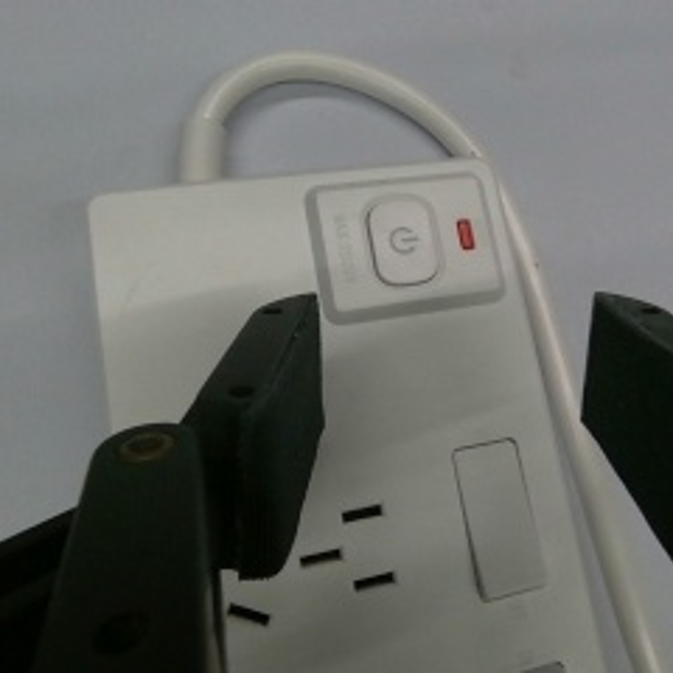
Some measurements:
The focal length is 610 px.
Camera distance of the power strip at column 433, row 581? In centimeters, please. Approximately 11.5 cm.
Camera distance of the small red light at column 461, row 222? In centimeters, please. Approximately 12.9 cm.
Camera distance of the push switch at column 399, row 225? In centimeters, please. Approximately 12.6 cm.
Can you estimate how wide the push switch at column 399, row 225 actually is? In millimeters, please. Roughly 14 mm.
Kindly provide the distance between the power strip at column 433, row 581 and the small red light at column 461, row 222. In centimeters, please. They're about 7.2 cm apart.
